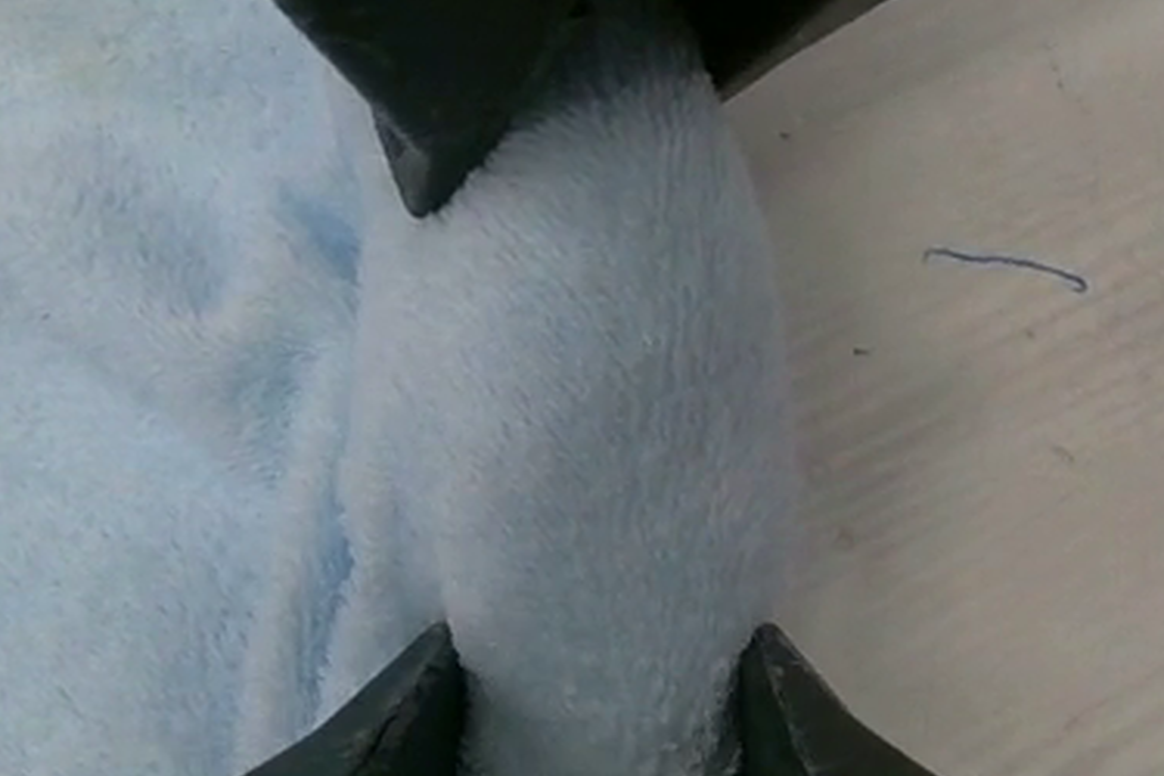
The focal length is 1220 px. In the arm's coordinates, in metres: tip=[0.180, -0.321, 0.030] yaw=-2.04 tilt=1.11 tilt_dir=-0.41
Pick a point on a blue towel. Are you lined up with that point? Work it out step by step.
Blue towel: pixel (91, 426)
Spot straight below the gripper: (574, 666)
Error right in the image ≈ -0.066 m
Error up in the image ≈ 0.034 m
Image right, in the arm's axes = (cos(yaw), sin(yaw)) = (cos(-2.04), sin(-2.04)) = (-0.452, -0.892)
Image up, in the arm's axes = (-sin(yaw), cos(yaw)) = (0.892, -0.452)
Move = error right × image right + error up × image up = -0.066 × (-0.452, -0.892) + 0.034 × (0.892, -0.452) = (0.060, 0.044) m
Goal = tip + move = (0.180, -0.321) + (0.060, 0.044) = (0.240, -0.277) m
Distance to move = √(0.060² + 0.044²) = 0.074 m
Lined up (within 0.02 m)? 0.074 ≥ 0.02, so no
